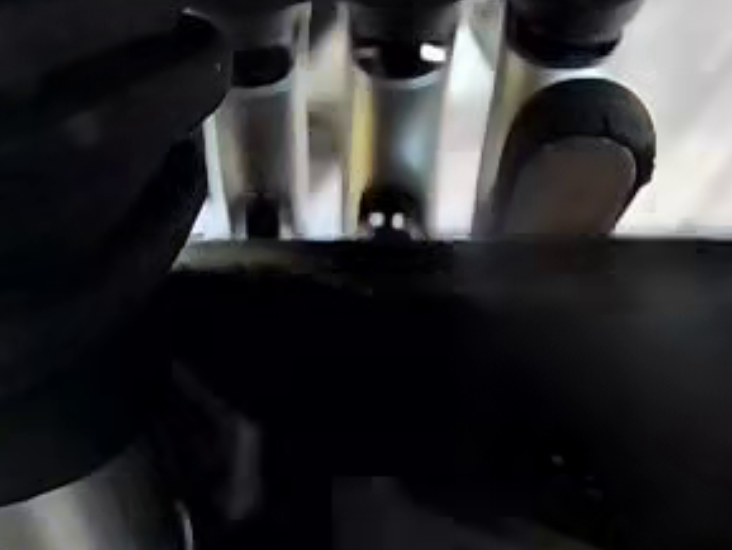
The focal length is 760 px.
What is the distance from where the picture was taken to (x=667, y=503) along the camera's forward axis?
94 mm

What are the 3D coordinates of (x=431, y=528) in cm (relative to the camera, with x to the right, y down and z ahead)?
(0.9, 3.4, 10.4)

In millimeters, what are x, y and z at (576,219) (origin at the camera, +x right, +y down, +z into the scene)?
(34, -9, 131)

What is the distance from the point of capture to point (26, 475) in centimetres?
7.6

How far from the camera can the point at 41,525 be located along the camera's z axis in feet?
0.27

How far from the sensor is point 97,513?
3.33 inches

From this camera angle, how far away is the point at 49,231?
68mm

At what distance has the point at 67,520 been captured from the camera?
0.08 metres

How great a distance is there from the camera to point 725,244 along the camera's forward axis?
0.311ft

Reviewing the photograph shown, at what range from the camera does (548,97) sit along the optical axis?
0.407ft

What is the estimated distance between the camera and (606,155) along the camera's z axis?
124mm
